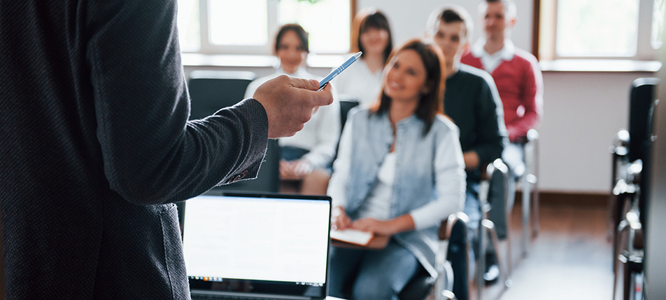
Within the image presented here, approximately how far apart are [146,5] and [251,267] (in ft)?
2.30

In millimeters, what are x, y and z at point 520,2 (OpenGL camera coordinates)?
(1545, 1211, -4762)

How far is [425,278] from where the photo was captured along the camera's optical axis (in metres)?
2.11

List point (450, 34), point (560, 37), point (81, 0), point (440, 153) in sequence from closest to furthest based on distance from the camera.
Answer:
point (81, 0) < point (440, 153) < point (450, 34) < point (560, 37)

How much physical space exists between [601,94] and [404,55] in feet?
9.23

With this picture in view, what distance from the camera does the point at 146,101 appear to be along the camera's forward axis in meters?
0.60

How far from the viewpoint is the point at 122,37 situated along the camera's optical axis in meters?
0.60

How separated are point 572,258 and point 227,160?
3.54 meters

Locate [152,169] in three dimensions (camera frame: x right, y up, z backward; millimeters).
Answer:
(-191, -20, -614)

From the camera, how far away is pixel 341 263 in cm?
218

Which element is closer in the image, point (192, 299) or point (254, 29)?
point (192, 299)

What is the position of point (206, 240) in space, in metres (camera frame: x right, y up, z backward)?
(-0.26, -0.19, -1.20)

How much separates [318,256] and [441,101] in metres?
1.53

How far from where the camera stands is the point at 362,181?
7.92 feet

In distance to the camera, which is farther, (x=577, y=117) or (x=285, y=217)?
(x=577, y=117)

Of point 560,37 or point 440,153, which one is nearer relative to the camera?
point 440,153

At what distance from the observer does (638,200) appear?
284 cm

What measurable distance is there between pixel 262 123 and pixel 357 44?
130 inches

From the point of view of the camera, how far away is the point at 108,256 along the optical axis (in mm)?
688

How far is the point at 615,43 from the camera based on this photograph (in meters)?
4.92

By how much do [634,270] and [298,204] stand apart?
1.57m

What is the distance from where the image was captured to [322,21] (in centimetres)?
555

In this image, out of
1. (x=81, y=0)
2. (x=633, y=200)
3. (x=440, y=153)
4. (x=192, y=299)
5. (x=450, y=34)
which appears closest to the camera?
(x=81, y=0)
